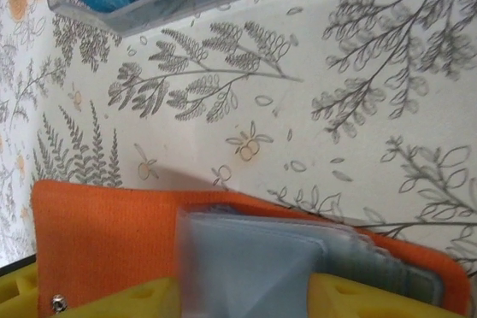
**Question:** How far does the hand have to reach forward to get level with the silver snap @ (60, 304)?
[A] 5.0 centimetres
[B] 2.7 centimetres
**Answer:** B

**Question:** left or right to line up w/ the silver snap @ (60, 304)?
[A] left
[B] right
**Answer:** A

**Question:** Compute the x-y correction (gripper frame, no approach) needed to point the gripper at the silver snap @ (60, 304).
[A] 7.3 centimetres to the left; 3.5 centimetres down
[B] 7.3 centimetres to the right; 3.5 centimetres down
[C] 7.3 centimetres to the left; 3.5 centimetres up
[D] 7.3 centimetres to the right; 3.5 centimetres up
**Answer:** A

